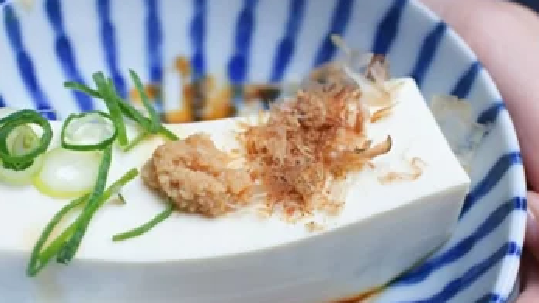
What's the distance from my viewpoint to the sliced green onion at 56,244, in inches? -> Approximately 10.2 inches.
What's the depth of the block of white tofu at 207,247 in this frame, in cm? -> Maybe 26.4 centimeters.
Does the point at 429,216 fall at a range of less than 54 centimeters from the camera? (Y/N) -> Y
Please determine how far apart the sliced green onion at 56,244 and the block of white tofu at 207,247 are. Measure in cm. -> It comes to 3.1 centimeters.
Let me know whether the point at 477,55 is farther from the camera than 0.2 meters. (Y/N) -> Y
